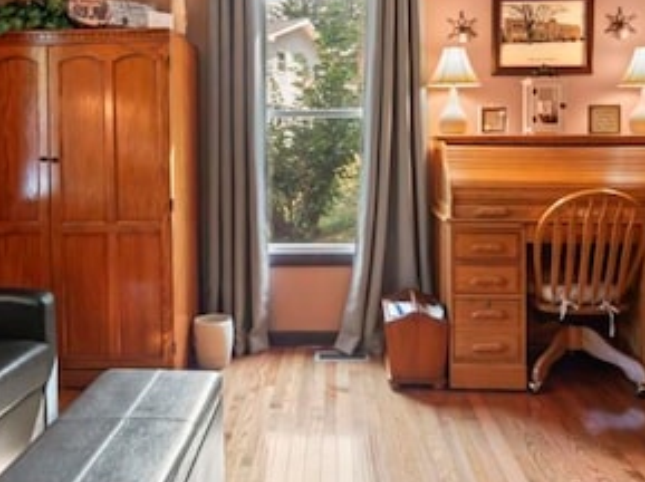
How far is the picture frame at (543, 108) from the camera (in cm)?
377.9
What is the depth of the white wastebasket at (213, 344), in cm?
354.9
